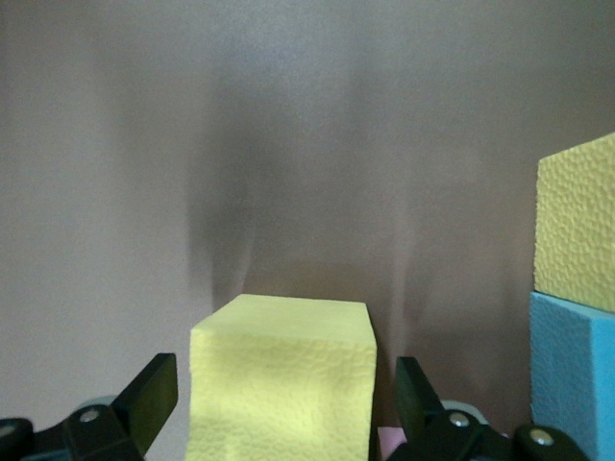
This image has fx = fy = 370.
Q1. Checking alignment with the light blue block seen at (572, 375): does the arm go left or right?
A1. Right.

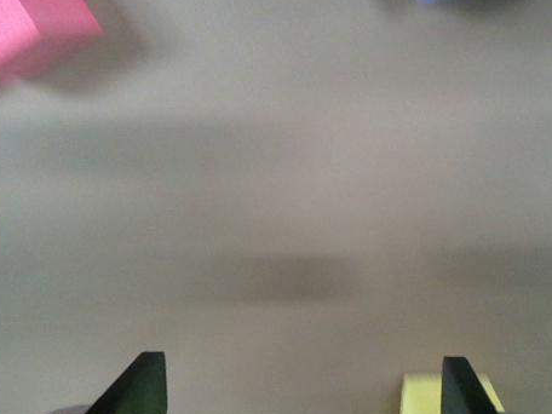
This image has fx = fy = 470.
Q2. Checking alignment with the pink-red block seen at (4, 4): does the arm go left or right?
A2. Left.

